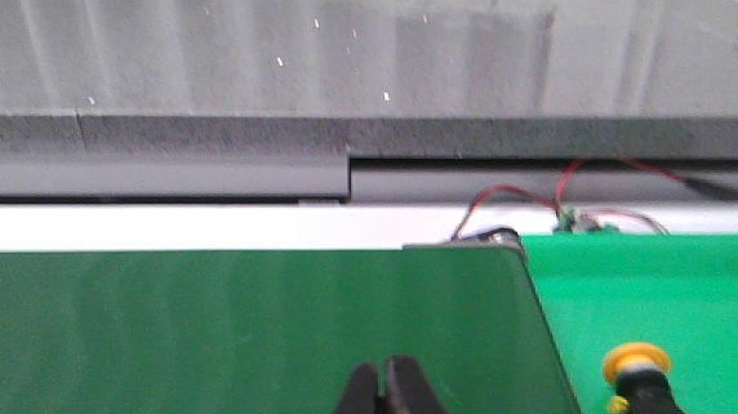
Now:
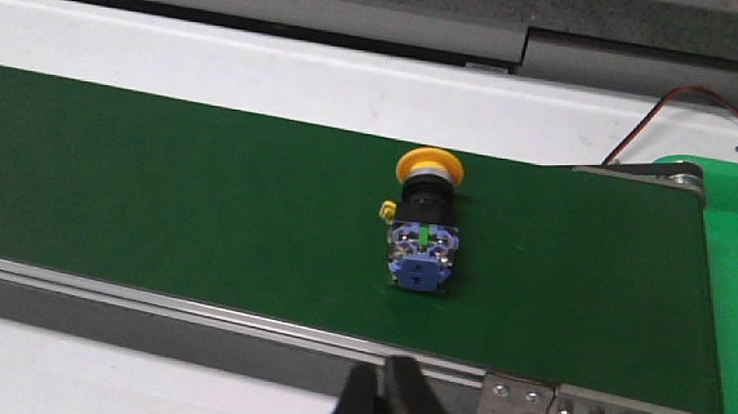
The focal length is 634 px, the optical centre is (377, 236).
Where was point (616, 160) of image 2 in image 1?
hidden
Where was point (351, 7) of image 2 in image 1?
[179, 168]
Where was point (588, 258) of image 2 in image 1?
[430, 316]
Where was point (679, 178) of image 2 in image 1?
[497, 238]
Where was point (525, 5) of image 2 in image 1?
[339, 139]
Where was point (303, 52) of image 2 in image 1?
[136, 217]
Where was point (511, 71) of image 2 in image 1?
[342, 201]
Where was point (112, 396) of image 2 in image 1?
out of view
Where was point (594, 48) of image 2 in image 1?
[409, 170]
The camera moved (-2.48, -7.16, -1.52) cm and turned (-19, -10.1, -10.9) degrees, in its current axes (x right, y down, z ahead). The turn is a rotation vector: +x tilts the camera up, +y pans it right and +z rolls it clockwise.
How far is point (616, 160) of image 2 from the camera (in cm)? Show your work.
In image 1: hidden, so can't triangulate
Depth ≈ 49.4 cm
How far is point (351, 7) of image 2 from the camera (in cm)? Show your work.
In image 1: (179, 168)
Lens distortion: small
With the camera's turn undone = (179, 168) rotated by (19, 10.1, 10.9) degrees = (321, -83)
Shift in y = -83 - 7 = -90 px
Pixels from centre = -83 - 236 = -319 px
Depth = (focal length × move down - pixels from centre × move ahead) / shift = (634 × (-7.16) - (-319) × (-1.52)) / (-90) = (-4539.44 - 484.88) / (-90) = -5024.32 / (-90) = 55.8 cm
